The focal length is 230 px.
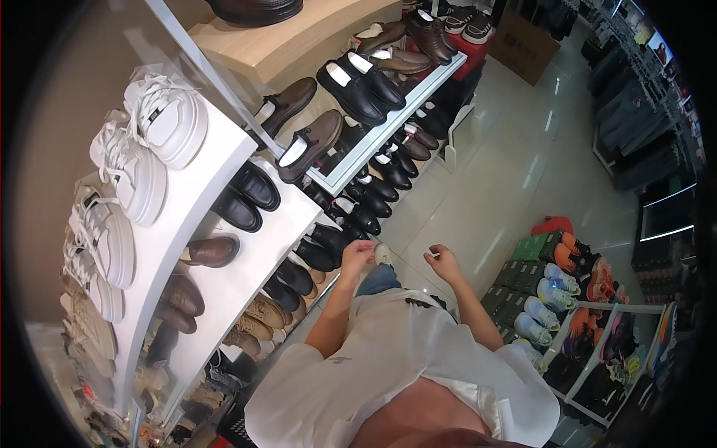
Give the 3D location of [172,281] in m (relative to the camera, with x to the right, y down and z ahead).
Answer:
(-0.638, 0.202, 0.563)

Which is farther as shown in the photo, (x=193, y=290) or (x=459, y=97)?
(x=459, y=97)

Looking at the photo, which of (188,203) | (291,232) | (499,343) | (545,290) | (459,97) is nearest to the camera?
(188,203)

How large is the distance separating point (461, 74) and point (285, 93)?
0.81 meters

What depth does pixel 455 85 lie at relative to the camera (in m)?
0.93

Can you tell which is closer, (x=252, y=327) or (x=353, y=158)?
(x=353, y=158)

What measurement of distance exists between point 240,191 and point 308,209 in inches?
8.23

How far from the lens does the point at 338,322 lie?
0.46 meters

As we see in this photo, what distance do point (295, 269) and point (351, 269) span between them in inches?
20.23

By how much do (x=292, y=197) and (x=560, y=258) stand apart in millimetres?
1286

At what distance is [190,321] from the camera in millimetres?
569

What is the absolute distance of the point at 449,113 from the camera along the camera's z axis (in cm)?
120.2

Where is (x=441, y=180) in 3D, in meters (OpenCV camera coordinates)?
(0.567, -0.285, 1.534)

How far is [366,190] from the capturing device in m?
1.15

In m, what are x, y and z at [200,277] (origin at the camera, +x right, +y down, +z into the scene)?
(-0.548, 0.191, 0.631)

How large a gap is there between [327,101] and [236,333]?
1.14m

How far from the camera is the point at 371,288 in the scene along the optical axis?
69.7cm

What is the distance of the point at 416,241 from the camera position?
148.3cm

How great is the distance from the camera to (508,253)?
1.33 metres

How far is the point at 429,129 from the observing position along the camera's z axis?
119.8cm

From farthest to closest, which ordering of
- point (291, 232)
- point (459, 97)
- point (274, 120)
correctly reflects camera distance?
point (459, 97) → point (291, 232) → point (274, 120)

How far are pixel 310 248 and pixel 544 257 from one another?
3.955 ft
